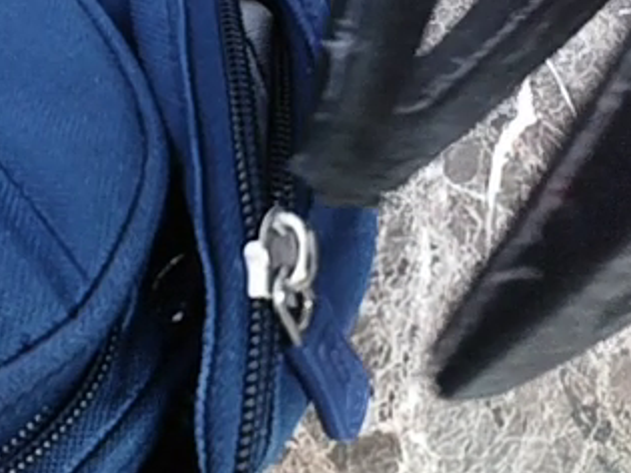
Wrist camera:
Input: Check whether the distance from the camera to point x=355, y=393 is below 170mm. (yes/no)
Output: Yes
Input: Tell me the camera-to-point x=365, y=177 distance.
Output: 96mm
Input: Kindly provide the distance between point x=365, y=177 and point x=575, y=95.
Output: 175mm
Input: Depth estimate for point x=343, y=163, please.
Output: 93mm
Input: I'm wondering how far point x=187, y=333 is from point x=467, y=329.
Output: 47mm
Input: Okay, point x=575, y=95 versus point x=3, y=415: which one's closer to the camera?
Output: Point x=3, y=415
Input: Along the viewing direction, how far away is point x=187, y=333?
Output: 99mm
